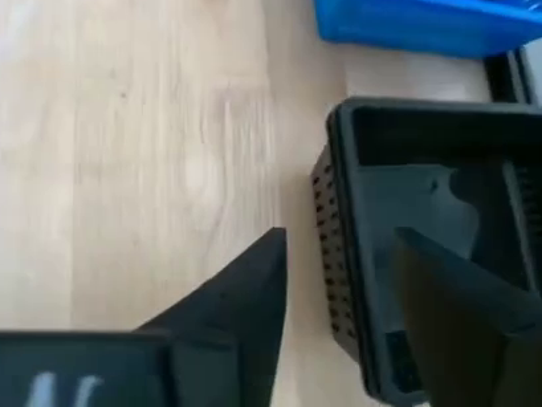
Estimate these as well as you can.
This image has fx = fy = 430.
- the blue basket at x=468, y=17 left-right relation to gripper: right
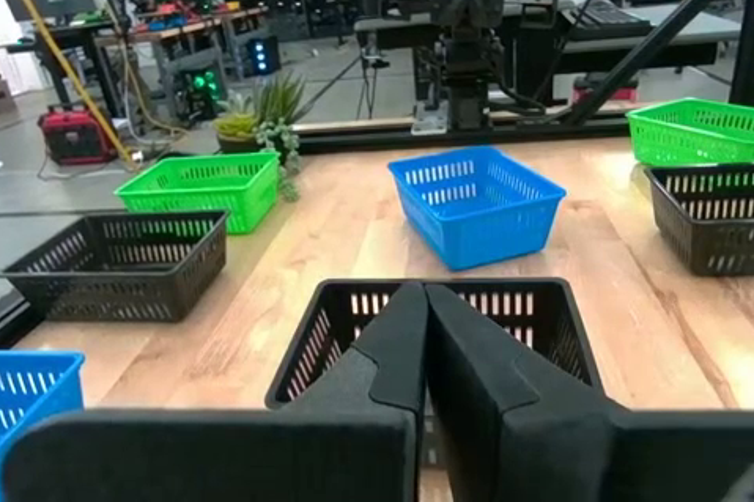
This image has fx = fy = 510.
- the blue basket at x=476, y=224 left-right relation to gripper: right
